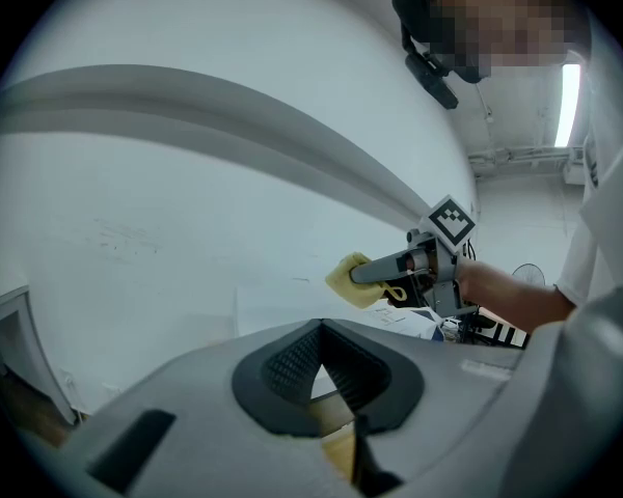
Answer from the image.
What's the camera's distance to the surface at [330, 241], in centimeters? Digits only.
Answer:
64.6
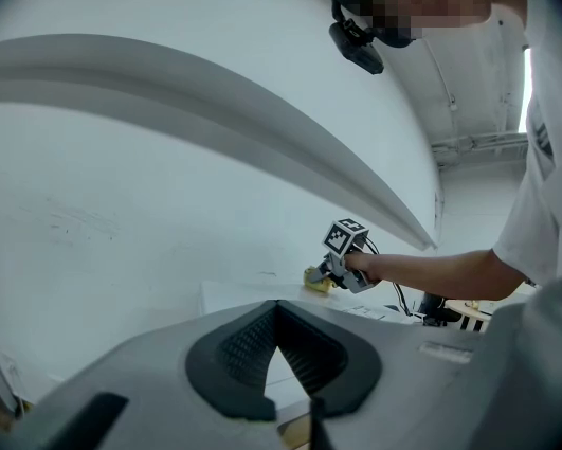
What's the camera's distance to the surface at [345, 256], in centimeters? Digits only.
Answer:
34.1
